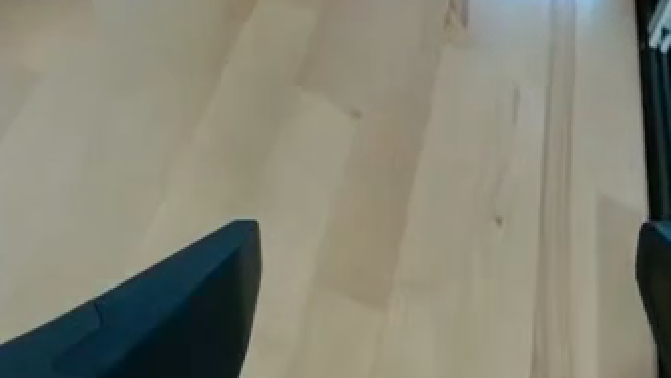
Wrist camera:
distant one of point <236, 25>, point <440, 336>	Point <236, 25>
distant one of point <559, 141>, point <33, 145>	Point <559, 141>
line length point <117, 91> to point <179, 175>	6.7 centimeters
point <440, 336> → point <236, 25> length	24.5 centimeters
